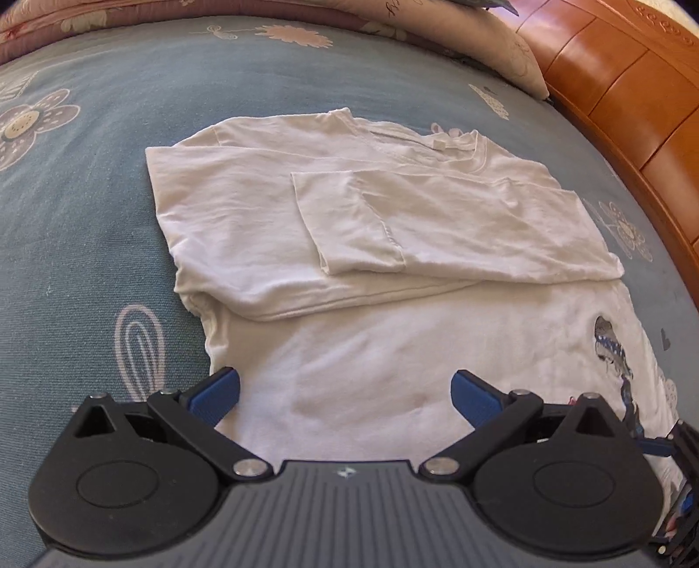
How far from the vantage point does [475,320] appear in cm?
20.6

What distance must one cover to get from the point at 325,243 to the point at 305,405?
96mm

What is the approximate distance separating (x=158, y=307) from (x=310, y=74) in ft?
1.162

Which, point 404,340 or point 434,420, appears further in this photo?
point 404,340

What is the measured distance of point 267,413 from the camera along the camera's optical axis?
5.44 inches

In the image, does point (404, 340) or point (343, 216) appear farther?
point (343, 216)

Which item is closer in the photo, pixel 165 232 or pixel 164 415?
pixel 164 415

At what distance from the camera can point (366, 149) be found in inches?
10.82

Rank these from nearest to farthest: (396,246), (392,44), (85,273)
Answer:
(85,273), (396,246), (392,44)

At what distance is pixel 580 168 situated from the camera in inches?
20.10

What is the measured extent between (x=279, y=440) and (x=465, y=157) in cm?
33.6

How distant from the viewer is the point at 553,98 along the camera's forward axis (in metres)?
0.803

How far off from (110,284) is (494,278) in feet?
0.834

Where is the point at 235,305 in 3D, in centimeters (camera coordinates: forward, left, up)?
(15.3, 5.4, -0.5)

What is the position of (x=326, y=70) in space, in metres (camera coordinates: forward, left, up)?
(0.367, 0.027, 0.306)

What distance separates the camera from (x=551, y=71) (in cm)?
78.4

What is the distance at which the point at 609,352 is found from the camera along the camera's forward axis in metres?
0.233

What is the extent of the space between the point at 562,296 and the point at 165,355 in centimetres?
30.6

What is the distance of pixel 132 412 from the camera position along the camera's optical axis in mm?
77

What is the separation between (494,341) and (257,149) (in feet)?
0.726

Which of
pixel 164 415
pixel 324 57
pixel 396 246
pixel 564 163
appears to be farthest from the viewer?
pixel 564 163

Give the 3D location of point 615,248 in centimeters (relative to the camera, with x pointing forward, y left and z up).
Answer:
(36.6, -40.9, 7.0)

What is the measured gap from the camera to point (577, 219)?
13.21 inches
